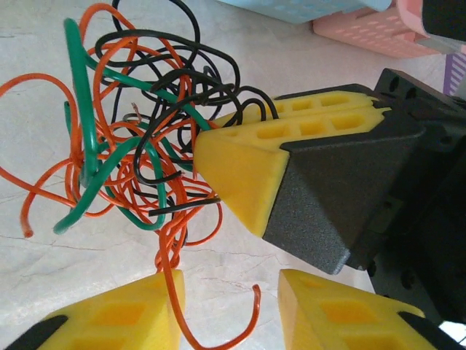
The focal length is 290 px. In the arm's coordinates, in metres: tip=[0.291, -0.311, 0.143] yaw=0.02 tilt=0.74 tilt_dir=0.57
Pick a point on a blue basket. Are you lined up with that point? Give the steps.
Blue basket: pixel (293, 11)
Spot straight below the gripper: (117, 216)
Error right in the image ≈ 0.134 m
Error up in the image ≈ 0.154 m
Image right, in the arm's axes = (cos(yaw), sin(yaw)) = (cos(0.02), sin(0.02)) = (1.000, 0.020)
Image up, in the arm's axes = (-sin(yaw), cos(yaw)) = (-0.020, 1.000)
Move = error right * image right + error up * image up = 0.134 * (1.000, 0.020) + 0.154 * (-0.020, 1.000) = (0.131, 0.157) m
New position = tip + move = (0.291, -0.311) + (0.131, 0.157) = (0.422, -0.154) m
Length of the move = sqrt(0.131^2 + 0.157^2) = 0.204 m
Lined up (within 0.02 m)? 0.204 >= 0.02, so no
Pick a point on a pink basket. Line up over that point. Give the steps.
Pink basket: pixel (392, 32)
Spot straight below the gripper: (117, 216)
Error right in the image ≈ 0.226 m
Error up in the image ≈ 0.149 m
Image right, in the arm's axes = (cos(yaw), sin(yaw)) = (cos(0.02), sin(0.02)) = (1.000, 0.020)
Image up, in the arm's axes = (-sin(yaw), cos(yaw)) = (-0.020, 1.000)
Move = error right * image right + error up * image up = 0.226 * (1.000, 0.020) + 0.149 * (-0.020, 1.000) = (0.223, 0.154) m
New position = tip + move = (0.291, -0.311) + (0.223, 0.154) = (0.514, -0.157) m
Length of the move = sqrt(0.223^2 + 0.154^2) = 0.271 m
Lined up before the move (within 0.02 m)? 0.271 >= 0.02, so no
